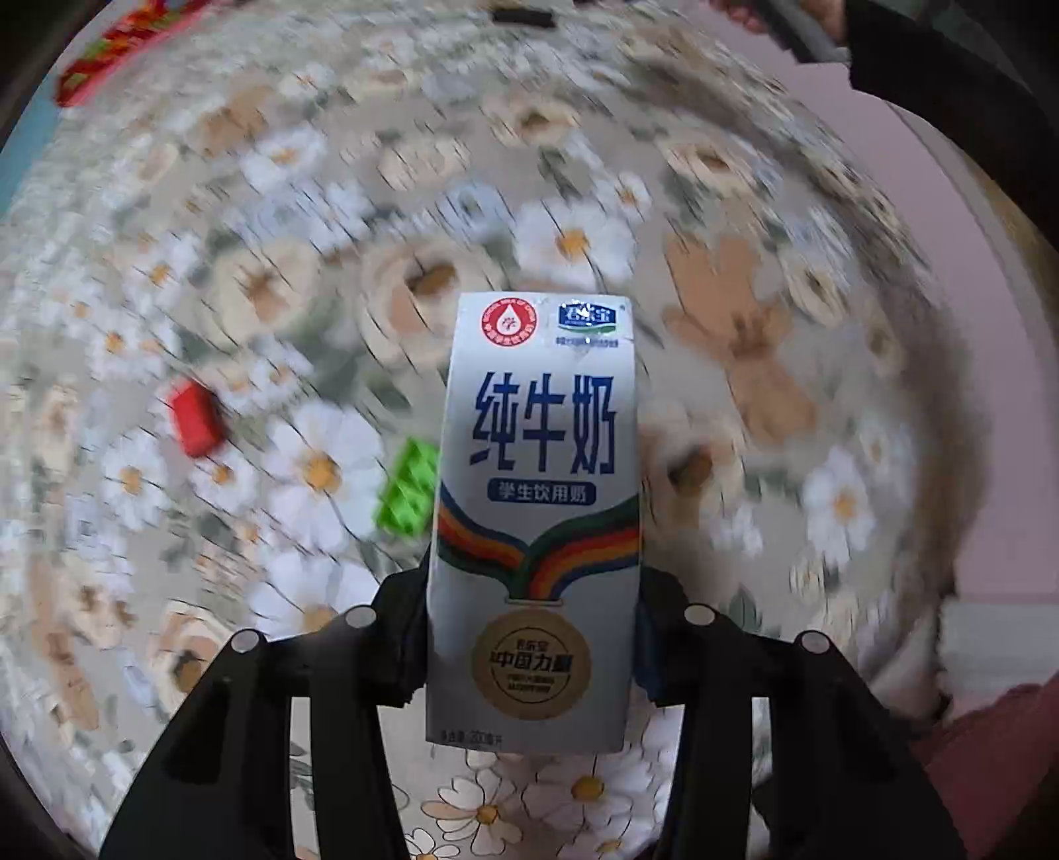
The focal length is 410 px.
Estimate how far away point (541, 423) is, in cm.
9.5
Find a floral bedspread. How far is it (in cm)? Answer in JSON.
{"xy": [270, 213], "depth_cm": 21.2}
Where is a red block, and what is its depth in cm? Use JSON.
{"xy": [196, 416], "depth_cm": 16.1}
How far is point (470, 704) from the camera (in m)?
0.077
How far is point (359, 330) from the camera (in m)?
0.203
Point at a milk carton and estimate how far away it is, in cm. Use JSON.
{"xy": [535, 559], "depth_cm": 8.7}
